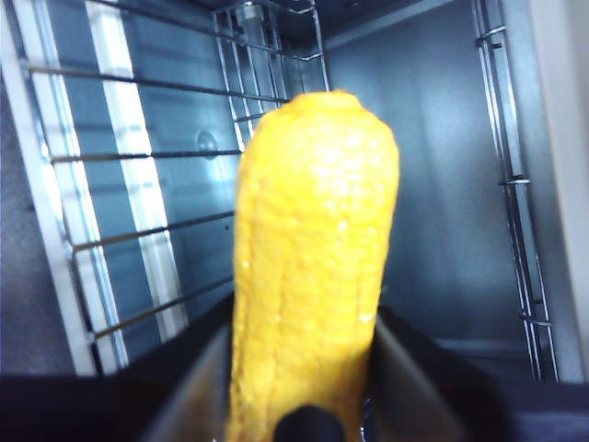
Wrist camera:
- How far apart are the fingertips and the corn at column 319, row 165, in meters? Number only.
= 0.06
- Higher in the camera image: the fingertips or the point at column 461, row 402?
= the fingertips
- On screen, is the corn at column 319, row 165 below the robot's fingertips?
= no
